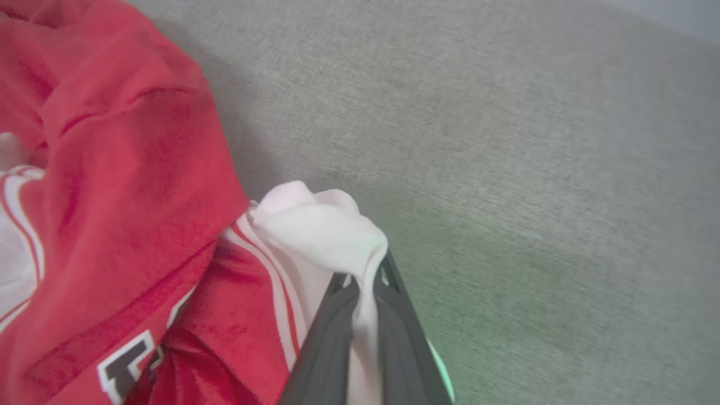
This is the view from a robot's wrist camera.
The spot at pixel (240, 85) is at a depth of 16 centimetres.
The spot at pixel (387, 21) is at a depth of 17 centimetres.
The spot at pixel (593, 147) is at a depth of 15 centimetres.
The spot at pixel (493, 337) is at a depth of 13 centimetres.
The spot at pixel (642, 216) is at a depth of 14 centimetres.
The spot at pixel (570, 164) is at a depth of 15 centimetres.
